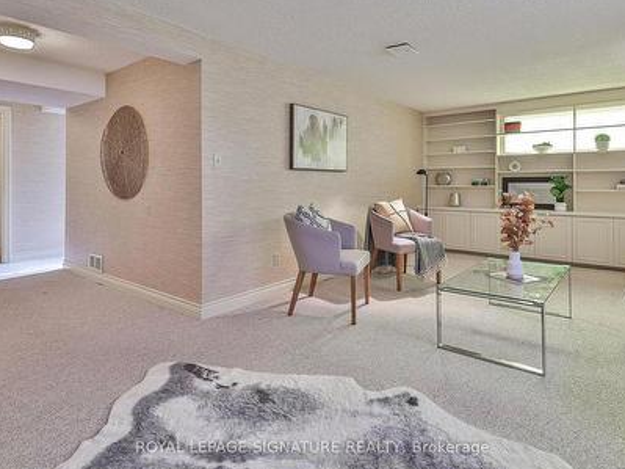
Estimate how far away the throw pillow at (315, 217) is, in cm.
351.8
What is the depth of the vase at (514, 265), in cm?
282.2
